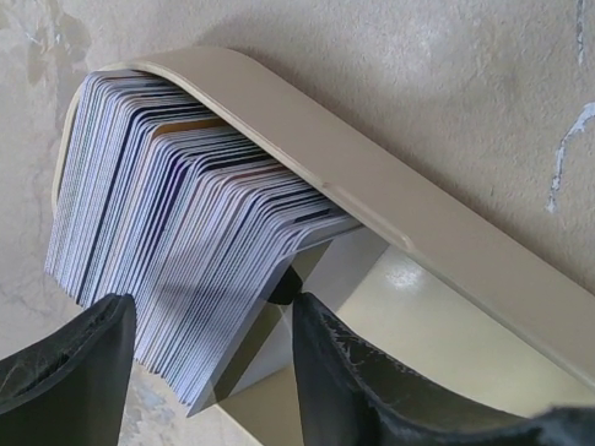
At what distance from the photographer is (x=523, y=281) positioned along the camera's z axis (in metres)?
0.135

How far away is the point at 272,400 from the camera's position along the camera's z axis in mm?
195

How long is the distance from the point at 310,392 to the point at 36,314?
25.7 cm

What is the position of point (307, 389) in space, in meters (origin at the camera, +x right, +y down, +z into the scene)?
(0.002, 0.037, 0.117)

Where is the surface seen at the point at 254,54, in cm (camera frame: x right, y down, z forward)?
(-1.4, -5.5, 17.0)

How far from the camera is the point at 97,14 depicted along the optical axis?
0.193 metres

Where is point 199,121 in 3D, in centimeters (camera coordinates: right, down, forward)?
(-2.7, -2.7, 13.9)

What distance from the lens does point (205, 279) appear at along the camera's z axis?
0.139 metres

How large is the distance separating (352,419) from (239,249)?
63mm

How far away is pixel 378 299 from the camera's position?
0.183 m

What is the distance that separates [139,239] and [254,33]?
7.6 centimetres

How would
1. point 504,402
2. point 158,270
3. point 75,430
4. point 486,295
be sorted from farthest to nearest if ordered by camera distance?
point 504,402
point 158,270
point 486,295
point 75,430

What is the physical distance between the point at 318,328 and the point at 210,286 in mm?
38

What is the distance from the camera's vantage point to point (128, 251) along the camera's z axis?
0.148 meters

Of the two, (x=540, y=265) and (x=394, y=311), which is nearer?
(x=540, y=265)

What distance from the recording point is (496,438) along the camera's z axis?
0.043 meters

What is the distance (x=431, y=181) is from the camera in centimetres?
15.1

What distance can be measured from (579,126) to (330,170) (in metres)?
0.063

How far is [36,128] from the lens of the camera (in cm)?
23.7

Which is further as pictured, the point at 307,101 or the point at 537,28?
the point at 307,101

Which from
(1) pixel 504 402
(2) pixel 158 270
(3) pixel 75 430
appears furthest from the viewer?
(1) pixel 504 402

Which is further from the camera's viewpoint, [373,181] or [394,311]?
[394,311]

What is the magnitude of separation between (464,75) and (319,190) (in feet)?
0.176
